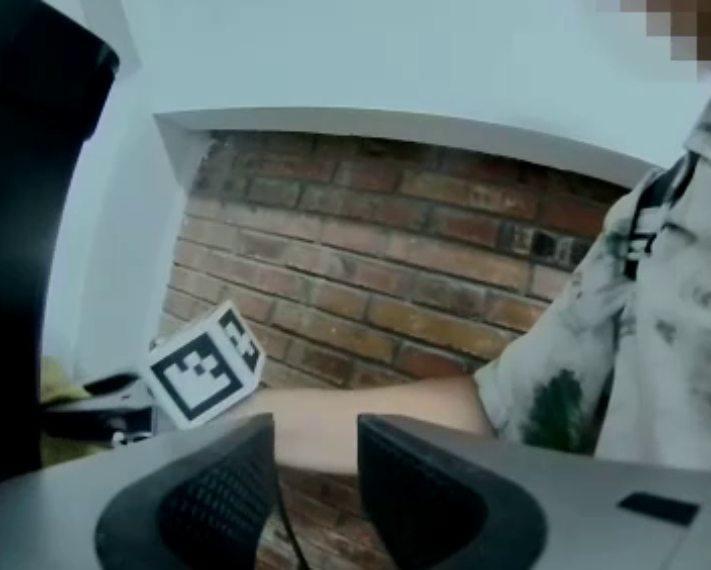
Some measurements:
<question>Is it the spot at pixel x=265, y=79 or the spot at pixel x=106, y=294 that's closer to the camera?</question>
<answer>The spot at pixel x=265, y=79.</answer>
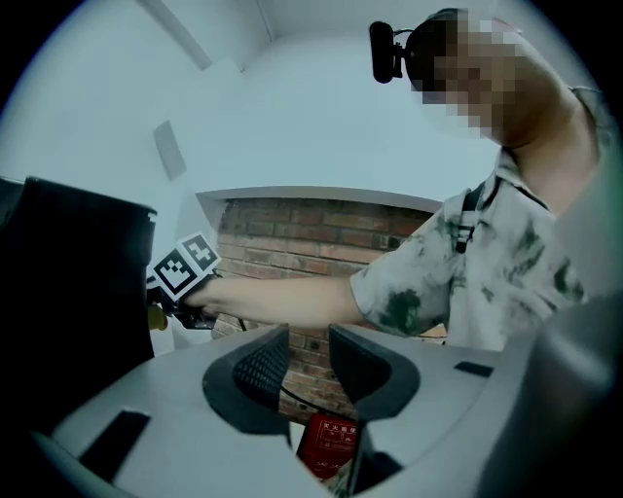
<question>Is it the spot at pixel x=386, y=123 or the spot at pixel x=285, y=203 that's closer to the camera?</question>
<answer>The spot at pixel x=386, y=123.</answer>
